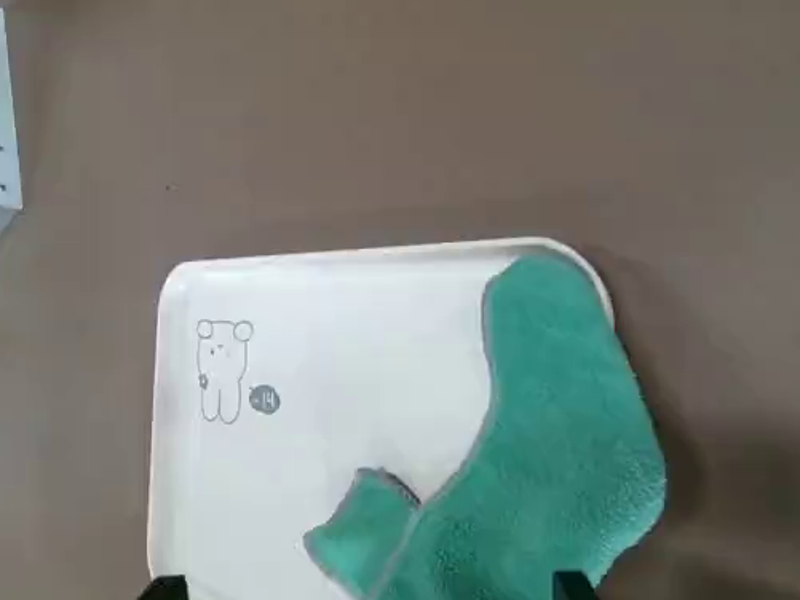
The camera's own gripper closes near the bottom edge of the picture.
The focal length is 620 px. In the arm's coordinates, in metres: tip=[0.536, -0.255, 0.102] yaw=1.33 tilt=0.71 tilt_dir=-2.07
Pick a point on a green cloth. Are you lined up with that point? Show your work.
Green cloth: at (538, 500)
Where the gripper would land if it went straight down: (520, 526)
Offset right in the picture ≈ 0.007 m
Offset up in the picture ≈ 0.010 m
Picture right, in the arm's axes = (cos(yaw), sin(yaw)) = (cos(1.33), sin(1.33)) = (0.238, 0.971)
Picture up, in the arm's axes = (-sin(yaw), cos(yaw)) = (-0.971, 0.238)
Move = offset right × picture right + offset up × picture up = 0.007 × (0.238, 0.971) + 0.010 × (-0.971, 0.238) = (-0.008, 0.009) m
Target = tip + move = (0.536, -0.255) + (-0.008, 0.009) = (0.528, -0.246) m
Distance to move = √((-0.008)² + 0.009²) = 0.012 m
Lined up (within 0.02 m)? 0.012 < 0.02, so yes
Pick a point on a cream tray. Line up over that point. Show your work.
Cream tray: at (291, 439)
Where the gripper would land if it went straight down: (520, 526)
Offset right in the picture ≈ -0.158 m
Offset up in the picture ≈ 0.021 m
Picture right, in the arm's axes = (cos(yaw), sin(yaw)) = (cos(1.33), sin(1.33)) = (0.238, 0.971)
Picture up, in the arm's axes = (-sin(yaw), cos(yaw)) = (-0.971, 0.238)
Move = offset right × picture right + offset up × picture up = -0.158 × (0.238, 0.971) + 0.021 × (-0.971, 0.238) = (-0.058, -0.148) m
Target = tip + move = (0.536, -0.255) + (-0.058, -0.148) = (0.478, -0.403) m
Distance to move = √((-0.058)² + (-0.148)²) = 0.159 m
Lined up before moving (within 0.02 m)? 0.159 ≥ 0.02, so no
